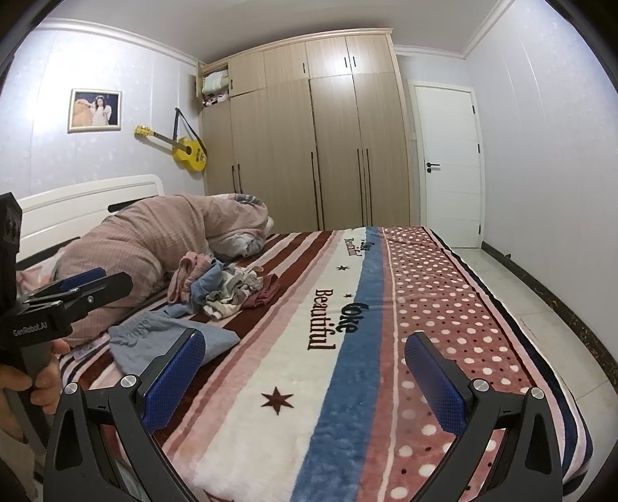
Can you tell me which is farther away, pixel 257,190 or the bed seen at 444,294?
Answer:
pixel 257,190
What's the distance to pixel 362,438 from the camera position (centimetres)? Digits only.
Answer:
23.6
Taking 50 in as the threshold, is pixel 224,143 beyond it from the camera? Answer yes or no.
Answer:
Yes.
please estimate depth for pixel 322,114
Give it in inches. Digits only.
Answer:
77.9
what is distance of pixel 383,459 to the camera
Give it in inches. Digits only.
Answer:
7.8
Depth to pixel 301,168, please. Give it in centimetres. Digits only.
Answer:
217.4
